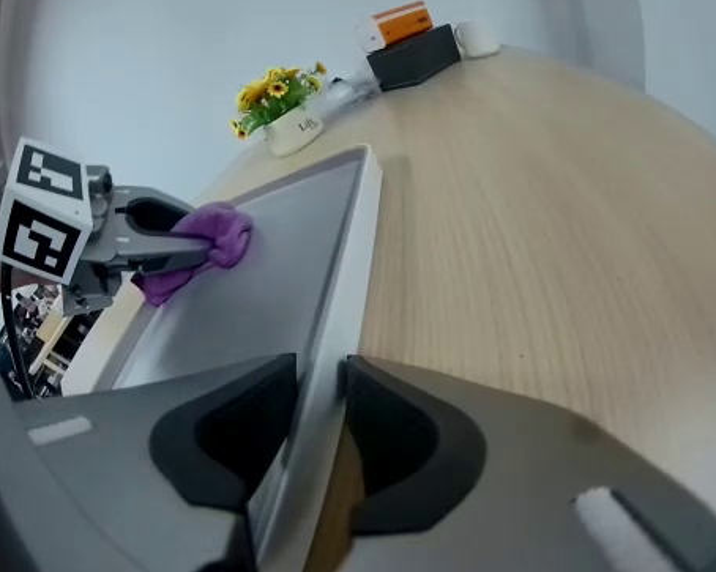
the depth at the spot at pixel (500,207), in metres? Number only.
0.147
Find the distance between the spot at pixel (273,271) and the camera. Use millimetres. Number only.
180
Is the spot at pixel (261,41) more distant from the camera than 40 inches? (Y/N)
N.
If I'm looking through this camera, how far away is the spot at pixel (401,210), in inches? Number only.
7.4
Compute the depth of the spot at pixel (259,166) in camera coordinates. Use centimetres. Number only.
49.2
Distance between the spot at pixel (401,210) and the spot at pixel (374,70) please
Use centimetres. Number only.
48.7
